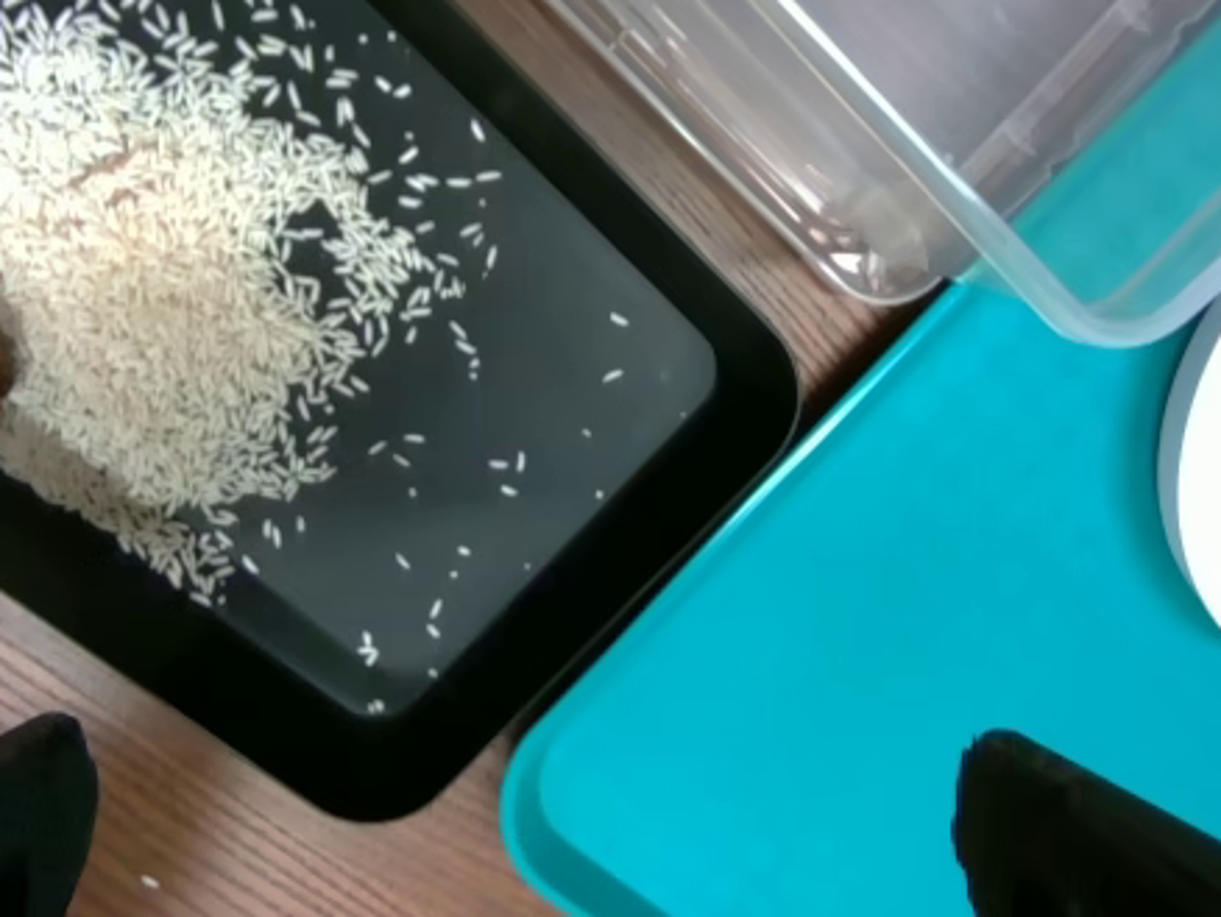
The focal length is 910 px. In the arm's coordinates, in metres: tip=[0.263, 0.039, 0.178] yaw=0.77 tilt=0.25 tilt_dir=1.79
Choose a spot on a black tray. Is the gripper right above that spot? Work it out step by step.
Black tray: pixel (269, 678)
Spot straight below the gripper: (446, 408)
Offset right in the picture: about -0.058 m
Offset up in the picture: about -0.087 m
Picture right, in the arm's axes = (cos(yaw), sin(yaw)) = (cos(0.77), sin(0.77)) = (0.718, 0.696)
Picture up, in the arm's axes = (-sin(yaw), cos(yaw)) = (-0.696, 0.718)
Move = offset right * picture right + offset up * picture up = -0.058 * (0.718, 0.696) + (-0.087) * (-0.696, 0.718) = (0.019, -0.103) m
Target = tip + move = (0.263, 0.039) + (0.019, -0.103) = (0.282, -0.064) m
Distance to move = sqrt(0.019^2 + (-0.103)^2) = 0.105 m
Lined up (within 0.02 m)? 0.105 >= 0.02, so no
